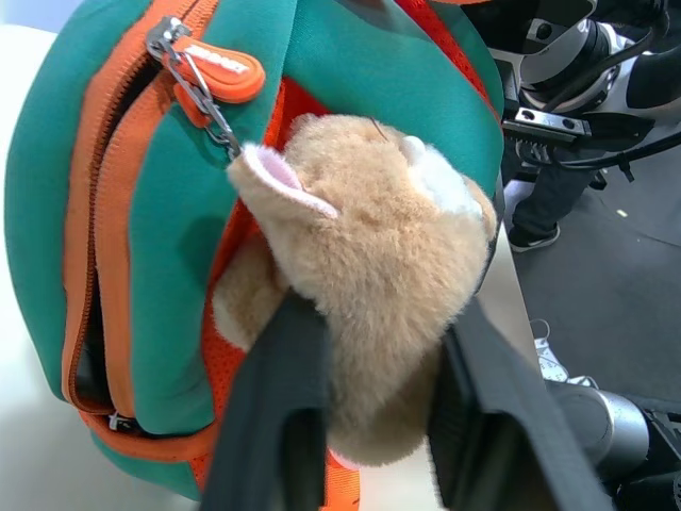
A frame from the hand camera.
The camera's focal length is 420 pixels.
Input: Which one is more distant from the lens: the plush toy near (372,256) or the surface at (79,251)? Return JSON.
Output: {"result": "surface at (79,251)"}
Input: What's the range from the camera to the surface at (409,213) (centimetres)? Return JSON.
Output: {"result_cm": 7.4}
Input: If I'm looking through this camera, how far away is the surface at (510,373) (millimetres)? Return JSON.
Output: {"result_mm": 64}
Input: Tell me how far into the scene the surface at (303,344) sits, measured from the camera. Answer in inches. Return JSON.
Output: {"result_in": 2.6}
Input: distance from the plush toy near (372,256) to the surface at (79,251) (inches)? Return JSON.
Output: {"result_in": 3.5}
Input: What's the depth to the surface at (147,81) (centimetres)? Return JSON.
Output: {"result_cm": 10.2}
